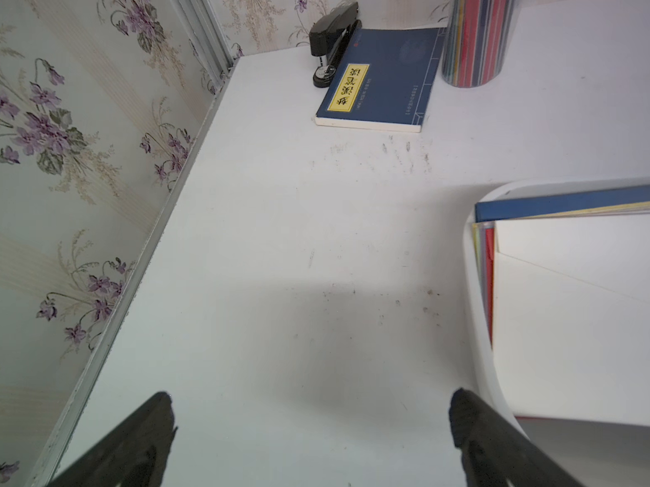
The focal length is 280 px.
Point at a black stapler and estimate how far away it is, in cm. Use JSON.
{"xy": [332, 30], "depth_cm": 36.0}
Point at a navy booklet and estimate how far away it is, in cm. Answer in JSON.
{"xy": [379, 91], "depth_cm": 34.9}
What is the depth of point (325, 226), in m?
0.282
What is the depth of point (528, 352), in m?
0.152
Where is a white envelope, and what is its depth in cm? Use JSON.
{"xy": [604, 288], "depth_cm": 14.4}
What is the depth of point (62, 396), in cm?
30.0
